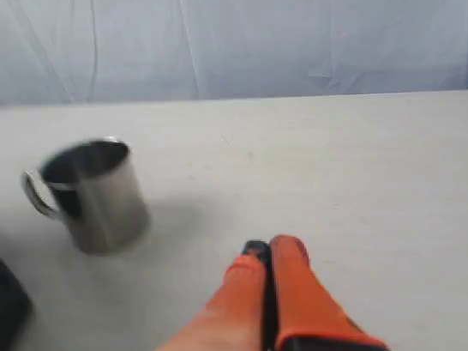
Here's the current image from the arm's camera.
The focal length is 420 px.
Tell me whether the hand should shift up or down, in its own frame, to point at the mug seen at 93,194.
The gripper should go down.
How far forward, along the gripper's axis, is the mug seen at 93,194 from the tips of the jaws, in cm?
24.9cm forward.
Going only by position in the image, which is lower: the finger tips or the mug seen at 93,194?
In the image, the finger tips appear lower than the mug seen at 93,194.
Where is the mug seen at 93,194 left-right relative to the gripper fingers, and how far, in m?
Looks like 0.159m left.
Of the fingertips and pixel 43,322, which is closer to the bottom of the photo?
Pixel 43,322 is nearer the bottom of the photo than the fingertips.
